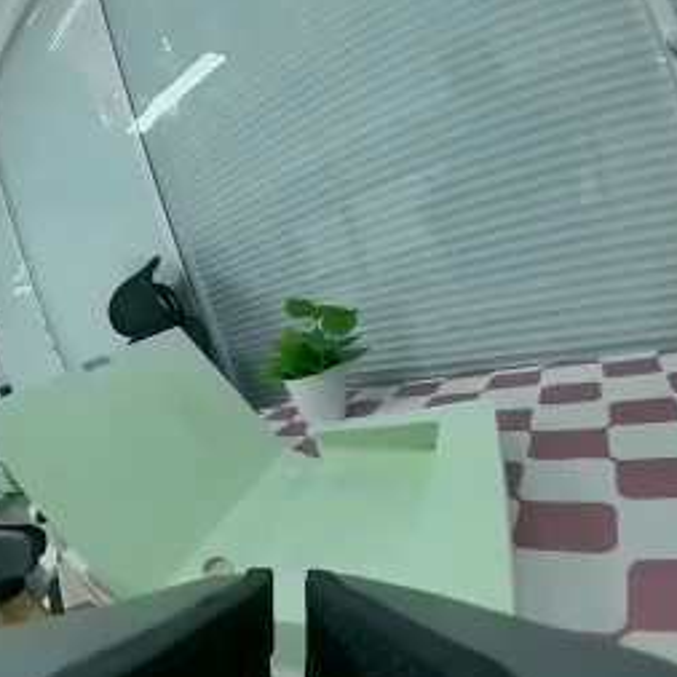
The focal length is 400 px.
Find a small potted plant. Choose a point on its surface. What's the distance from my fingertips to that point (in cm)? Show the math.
Where the fingertips would meet: at (259, 561), depth: about 10.7 cm
Small potted plant: at (314, 354), depth: about 67.8 cm
Forward = object depth - fingertip depth = 67.8 - 10.7 = 57.1 cm
Right of the fingertips: about 5.7 cm
Down from the fingertips: about -8.2 cm
Straight-line distance = sqrt(forward^2 + right^2 + down^2) = sqrt(57.1^2 + 5.7^2 + (-8.2)^2) = 58.0 cm
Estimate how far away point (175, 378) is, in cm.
49.3
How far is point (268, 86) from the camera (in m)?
0.735
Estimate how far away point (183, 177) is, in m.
0.951
